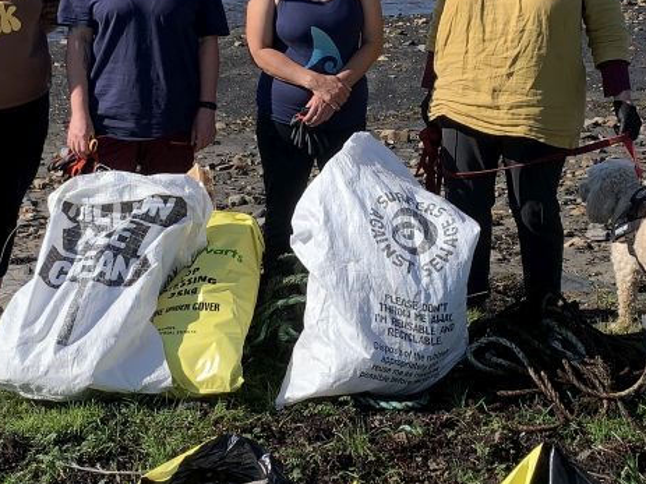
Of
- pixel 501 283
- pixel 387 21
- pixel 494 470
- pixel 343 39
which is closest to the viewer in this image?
pixel 494 470

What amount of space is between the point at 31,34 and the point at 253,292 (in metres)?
1.48

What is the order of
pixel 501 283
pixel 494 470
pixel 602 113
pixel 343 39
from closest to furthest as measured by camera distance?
1. pixel 494 470
2. pixel 343 39
3. pixel 501 283
4. pixel 602 113

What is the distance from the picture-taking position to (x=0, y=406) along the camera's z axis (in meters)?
4.32

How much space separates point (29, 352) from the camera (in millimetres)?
4155

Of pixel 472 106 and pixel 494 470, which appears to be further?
pixel 472 106

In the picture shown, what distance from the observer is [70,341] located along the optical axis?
4176 mm

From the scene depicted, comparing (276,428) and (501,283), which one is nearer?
(276,428)

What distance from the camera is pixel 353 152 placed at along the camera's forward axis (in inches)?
169

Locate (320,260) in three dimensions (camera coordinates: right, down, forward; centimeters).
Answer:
(-1, 6, 407)

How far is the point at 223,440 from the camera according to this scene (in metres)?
2.80

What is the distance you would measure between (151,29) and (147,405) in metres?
1.51

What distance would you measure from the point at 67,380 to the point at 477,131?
1976 mm

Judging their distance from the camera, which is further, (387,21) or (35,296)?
(387,21)

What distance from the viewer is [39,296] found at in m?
4.18

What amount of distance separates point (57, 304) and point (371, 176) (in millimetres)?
1270

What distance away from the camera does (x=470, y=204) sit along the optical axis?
4.90m

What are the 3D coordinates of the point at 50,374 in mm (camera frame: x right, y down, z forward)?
(-996, 482, 4154)

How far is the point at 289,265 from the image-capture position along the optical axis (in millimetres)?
4949

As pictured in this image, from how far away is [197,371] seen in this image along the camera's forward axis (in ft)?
13.9

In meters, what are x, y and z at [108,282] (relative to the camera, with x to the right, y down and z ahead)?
(-0.80, 0.15, 4.22)

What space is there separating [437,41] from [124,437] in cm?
211

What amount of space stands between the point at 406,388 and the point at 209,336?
77cm
